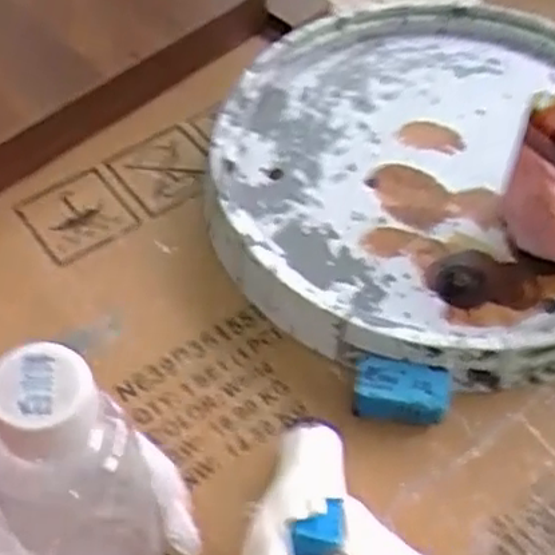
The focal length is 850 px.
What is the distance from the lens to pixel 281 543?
1.249 feet

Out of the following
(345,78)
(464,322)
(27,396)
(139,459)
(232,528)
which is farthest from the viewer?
(345,78)

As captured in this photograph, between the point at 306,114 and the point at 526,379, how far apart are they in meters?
0.217

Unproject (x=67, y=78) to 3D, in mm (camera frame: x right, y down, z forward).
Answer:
(-153, -145, 624)

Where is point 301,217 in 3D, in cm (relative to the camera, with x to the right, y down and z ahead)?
(1.4, -3.6, 50.9)

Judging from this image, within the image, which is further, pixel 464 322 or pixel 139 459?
pixel 464 322

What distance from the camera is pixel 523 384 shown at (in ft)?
1.504

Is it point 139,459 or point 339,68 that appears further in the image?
point 339,68

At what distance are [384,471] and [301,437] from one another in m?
0.050

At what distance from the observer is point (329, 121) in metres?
0.545

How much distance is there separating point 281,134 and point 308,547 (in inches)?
10.43

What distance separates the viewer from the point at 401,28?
58.6cm

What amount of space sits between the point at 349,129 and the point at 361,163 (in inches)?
1.20

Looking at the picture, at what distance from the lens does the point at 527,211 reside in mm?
491

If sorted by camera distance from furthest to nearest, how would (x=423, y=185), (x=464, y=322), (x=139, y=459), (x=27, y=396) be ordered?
(x=423, y=185)
(x=464, y=322)
(x=139, y=459)
(x=27, y=396)

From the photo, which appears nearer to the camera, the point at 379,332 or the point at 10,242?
the point at 379,332

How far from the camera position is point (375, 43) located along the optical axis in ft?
1.898

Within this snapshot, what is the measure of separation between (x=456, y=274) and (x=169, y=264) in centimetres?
16.8

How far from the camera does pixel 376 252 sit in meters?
0.490

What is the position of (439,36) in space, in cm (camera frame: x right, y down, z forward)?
(11.0, -16.3, 58.4)

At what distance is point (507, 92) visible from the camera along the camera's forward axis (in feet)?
1.758

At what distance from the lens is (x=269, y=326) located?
48.9cm

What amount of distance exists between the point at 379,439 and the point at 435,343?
2.31 inches
